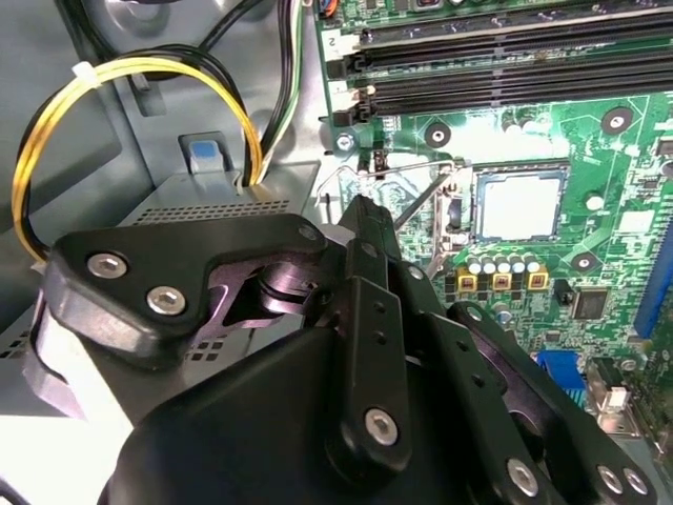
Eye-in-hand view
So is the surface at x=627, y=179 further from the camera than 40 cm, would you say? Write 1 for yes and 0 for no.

0

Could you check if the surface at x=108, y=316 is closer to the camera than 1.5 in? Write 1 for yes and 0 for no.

0

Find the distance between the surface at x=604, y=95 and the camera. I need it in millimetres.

Close to 168 mm.

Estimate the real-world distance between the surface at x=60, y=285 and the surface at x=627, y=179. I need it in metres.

Somewhere around 0.220 m.

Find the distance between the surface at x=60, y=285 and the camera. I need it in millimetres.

67 mm.

